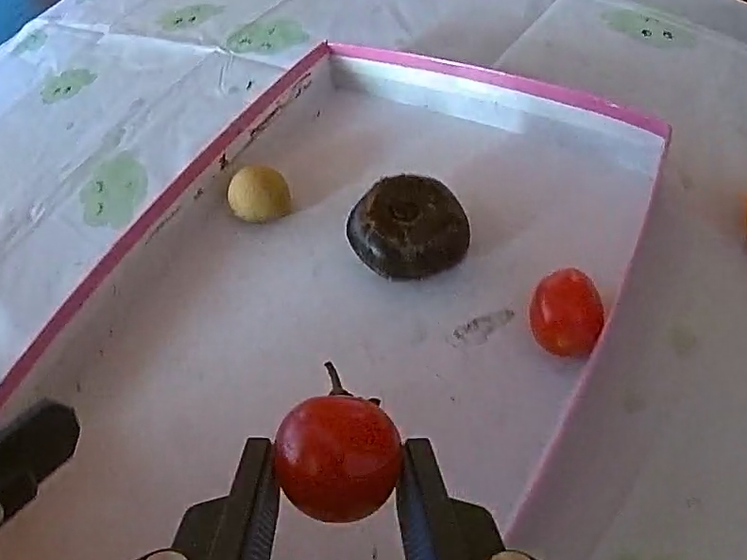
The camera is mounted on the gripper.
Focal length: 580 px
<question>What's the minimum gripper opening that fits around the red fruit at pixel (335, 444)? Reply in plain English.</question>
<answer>Somewhere near 0.026 m.</answer>
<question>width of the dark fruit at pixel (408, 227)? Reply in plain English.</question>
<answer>Somewhere near 0.047 m.</answer>
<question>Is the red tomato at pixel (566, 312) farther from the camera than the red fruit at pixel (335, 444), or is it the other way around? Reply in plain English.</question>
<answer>Farther: the red tomato</answer>
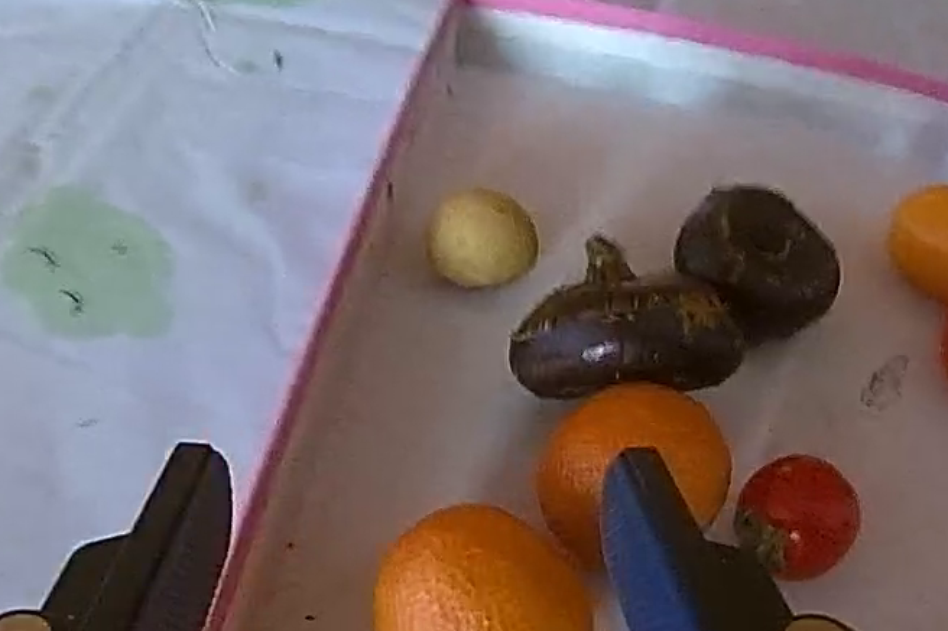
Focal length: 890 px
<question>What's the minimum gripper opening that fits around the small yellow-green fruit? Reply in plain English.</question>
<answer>Somewhere near 0.028 m.</answer>
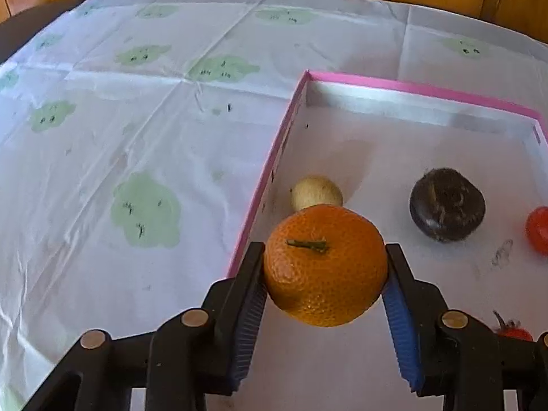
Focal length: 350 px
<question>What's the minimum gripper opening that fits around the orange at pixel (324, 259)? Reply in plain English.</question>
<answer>Somewhere near 0.037 m.</answer>
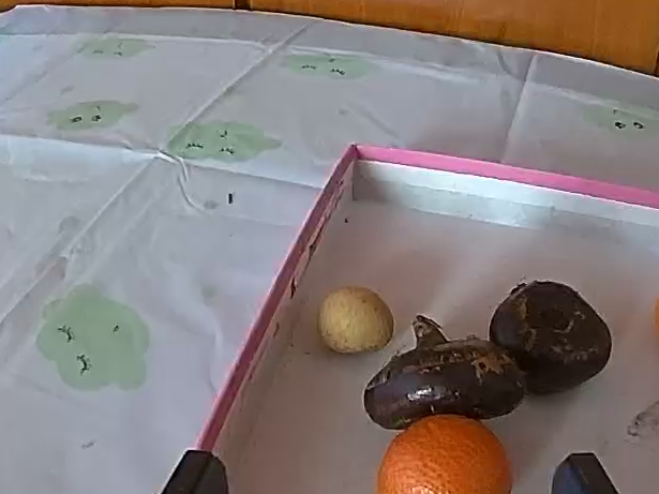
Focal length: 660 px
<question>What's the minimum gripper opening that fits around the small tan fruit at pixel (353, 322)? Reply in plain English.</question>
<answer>Somewhere near 0.027 m.</answer>
